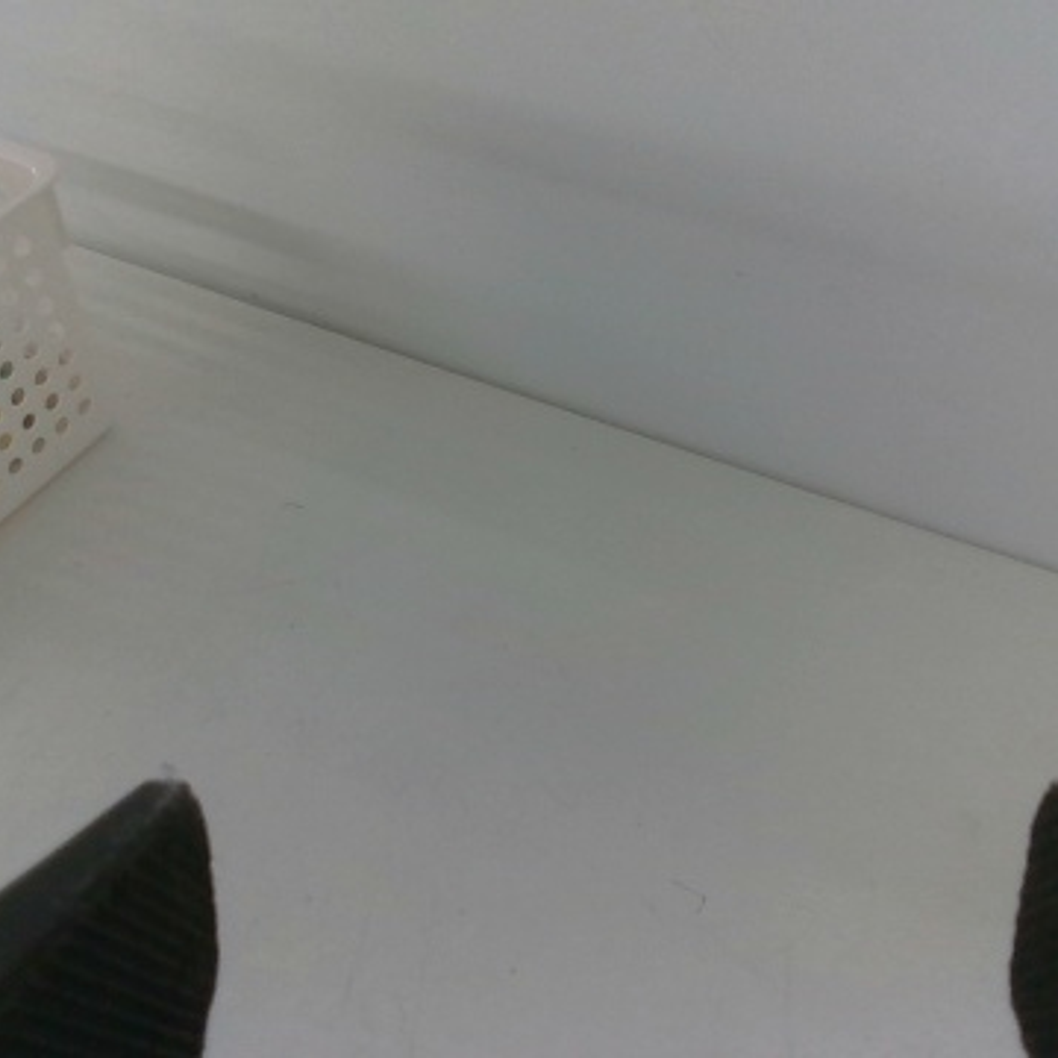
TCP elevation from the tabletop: 35 centimeters
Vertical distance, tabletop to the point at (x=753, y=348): 7 centimeters
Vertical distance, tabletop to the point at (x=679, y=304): 8 centimeters
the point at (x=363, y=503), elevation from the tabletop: 0 centimeters
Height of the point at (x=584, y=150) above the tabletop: 15 centimeters
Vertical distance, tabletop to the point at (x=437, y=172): 11 centimeters
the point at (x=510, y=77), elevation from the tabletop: 18 centimeters
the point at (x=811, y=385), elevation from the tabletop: 6 centimeters
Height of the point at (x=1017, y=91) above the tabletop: 22 centimeters
